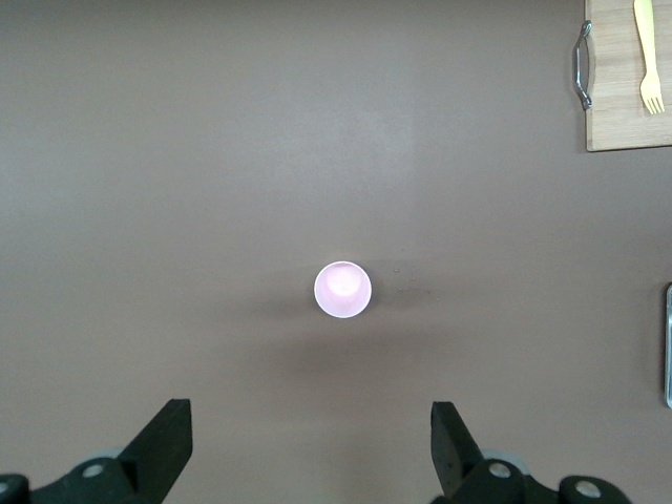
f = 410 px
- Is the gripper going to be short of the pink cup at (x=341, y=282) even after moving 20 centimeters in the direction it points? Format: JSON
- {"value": true}
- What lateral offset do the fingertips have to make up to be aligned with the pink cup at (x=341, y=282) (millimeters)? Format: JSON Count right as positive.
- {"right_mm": 13}
